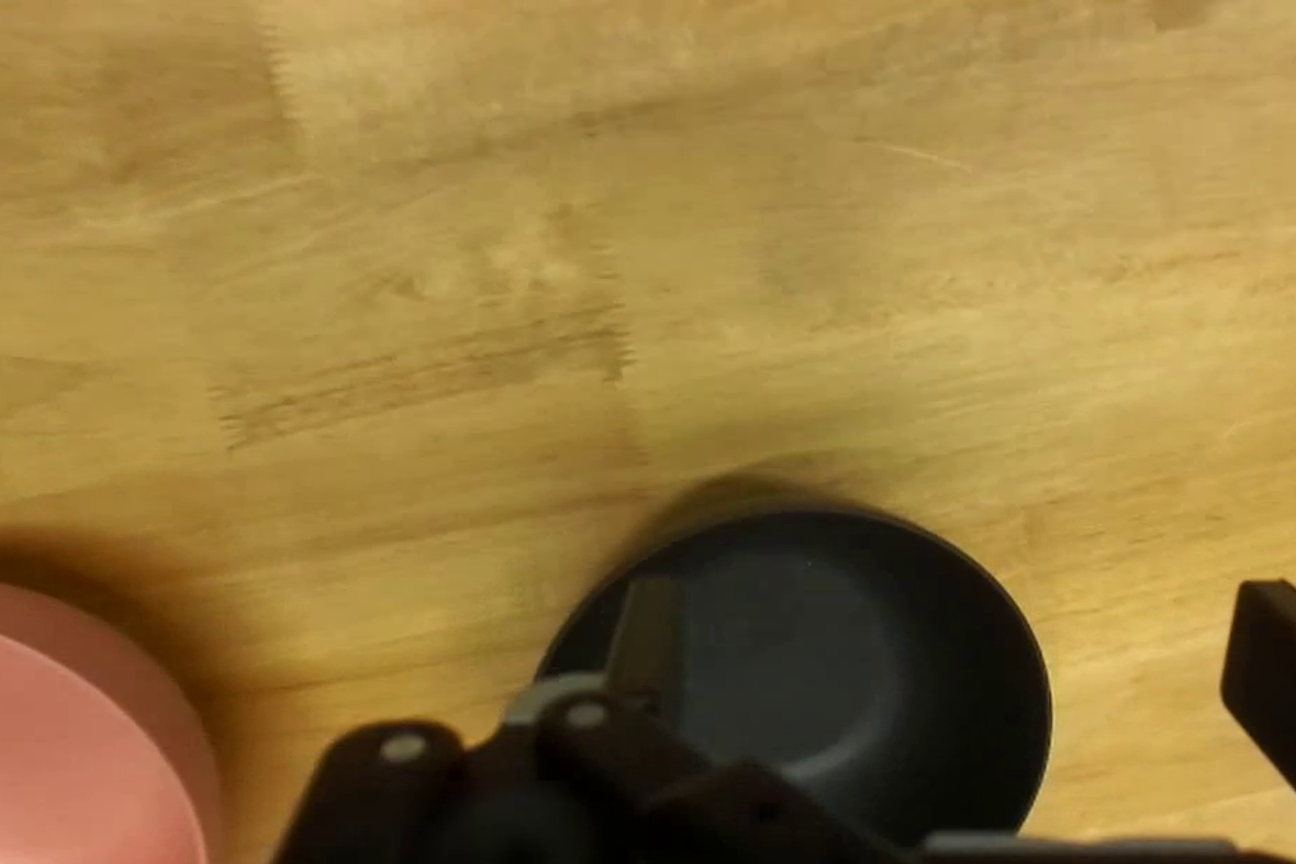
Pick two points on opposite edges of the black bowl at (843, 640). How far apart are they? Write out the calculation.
Physical size ~ 15.8 cm
Edges: (641, 563), (1049, 750)
Size in pixels = sqrt((1049 - 641)**2 + (750 - 563)**2) = 449 px
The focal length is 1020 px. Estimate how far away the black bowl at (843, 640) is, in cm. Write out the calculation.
Distance from the camera = focal length * physical size / size in pixels = 1020 * 15.8 / 449 = 35.9 cm
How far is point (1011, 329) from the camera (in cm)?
35.9
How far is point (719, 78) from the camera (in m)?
0.32
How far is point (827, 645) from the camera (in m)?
0.39
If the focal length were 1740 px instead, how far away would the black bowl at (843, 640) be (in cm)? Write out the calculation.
Distance from the camera = focal length * physical size / size in pixels = 1740 * 15.8 / 449 = 61.2 cm
